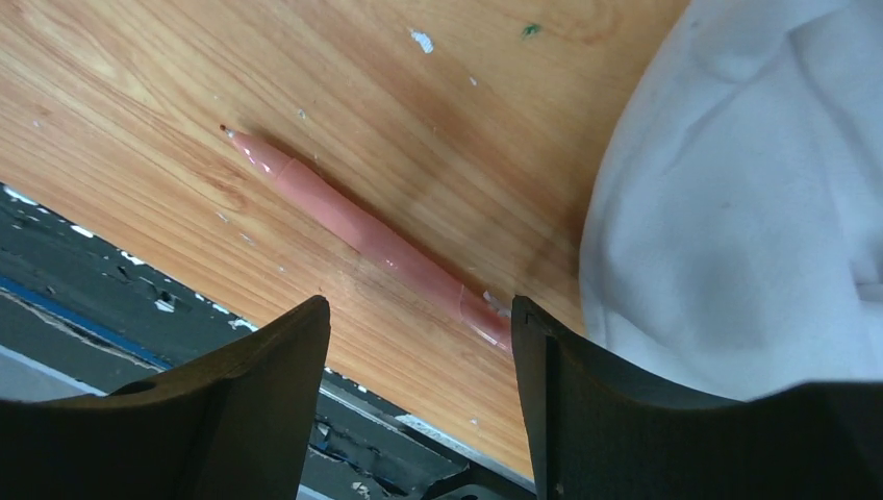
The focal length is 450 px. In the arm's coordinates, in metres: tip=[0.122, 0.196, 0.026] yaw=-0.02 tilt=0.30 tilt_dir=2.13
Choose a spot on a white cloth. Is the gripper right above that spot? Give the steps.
White cloth: pixel (750, 208)
Spot straight below the gripper: (423, 294)
Offset right in the picture ≈ 0.077 m
Offset up in the picture ≈ 0.053 m
Picture right, in the arm's axes = (cos(yaw), sin(yaw)) = (cos(-0.02), sin(-0.02)) = (1.000, -0.020)
Picture up, in the arm's axes = (-sin(yaw), cos(yaw)) = (0.020, 1.000)
Move = offset right × picture right + offset up × picture up = 0.077 × (1.000, -0.020) + 0.053 × (0.020, 1.000) = (0.078, 0.051) m
Target = tip + move = (0.122, 0.196) + (0.078, 0.051) = (0.200, 0.247) m
Distance to move = √(0.078² + 0.051²) = 0.093 m
Lined up (within 0.02 m)? 0.093 ≥ 0.02, so no
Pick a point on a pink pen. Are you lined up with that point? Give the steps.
Pink pen: pixel (359, 234)
Spot straight below the gripper: (423, 294)
Offset right in the picture ≈ -0.020 m
Offset up in the picture ≈ 0.022 m
Picture right, in the arm's axes = (cos(yaw), sin(yaw)) = (cos(-0.02), sin(-0.02)) = (1.000, -0.020)
Picture up, in the arm's axes = (-sin(yaw), cos(yaw)) = (0.020, 1.000)
Move = offset right × picture right + offset up × picture up = -0.020 × (1.000, -0.020) + 0.022 × (0.020, 1.000) = (-0.020, 0.022) m
Target = tip + move = (0.122, 0.196) + (-0.020, 0.022) = (0.102, 0.218) m
Distance to move = √((-0.020)² + 0.022²) = 0.030 m
Lined up (within 0.02 m)? 0.030 ≥ 0.02, so no
